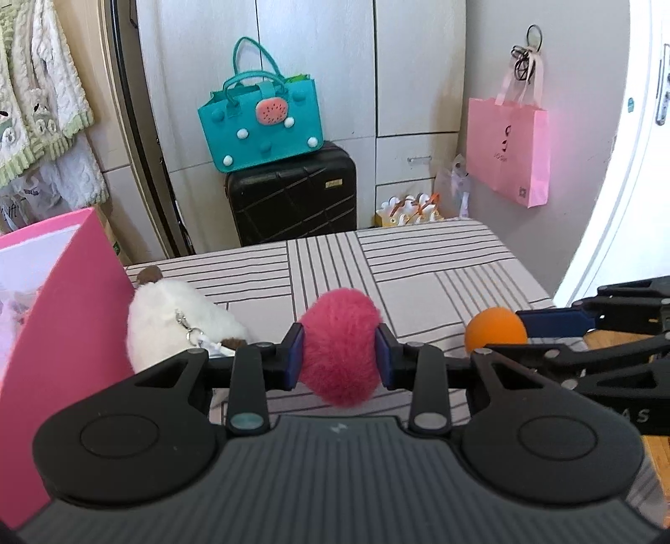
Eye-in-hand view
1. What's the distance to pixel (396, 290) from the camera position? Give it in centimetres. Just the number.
24.7
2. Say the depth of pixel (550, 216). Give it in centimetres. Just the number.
66.1
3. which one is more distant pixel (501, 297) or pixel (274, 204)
pixel (274, 204)
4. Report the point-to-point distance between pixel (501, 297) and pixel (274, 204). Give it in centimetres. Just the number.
63.1
